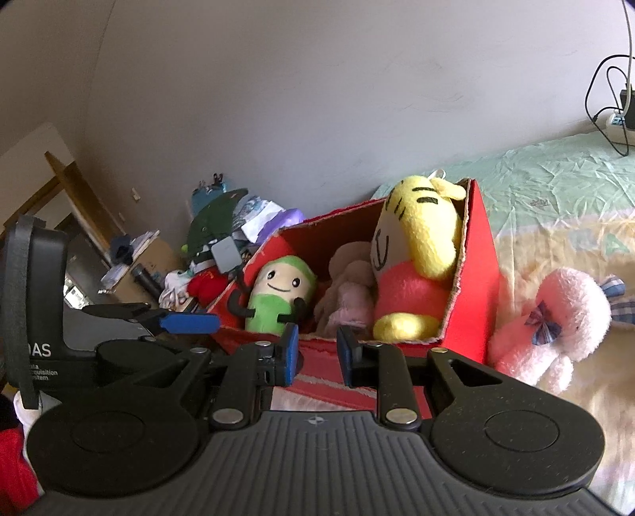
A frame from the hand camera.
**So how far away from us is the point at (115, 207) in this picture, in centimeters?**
188.1

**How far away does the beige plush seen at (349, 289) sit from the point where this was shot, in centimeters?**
26.5

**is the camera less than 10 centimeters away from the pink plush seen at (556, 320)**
No.

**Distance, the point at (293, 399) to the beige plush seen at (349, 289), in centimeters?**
16.4

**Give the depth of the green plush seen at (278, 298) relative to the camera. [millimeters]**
334

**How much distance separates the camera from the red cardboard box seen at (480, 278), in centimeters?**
21.2

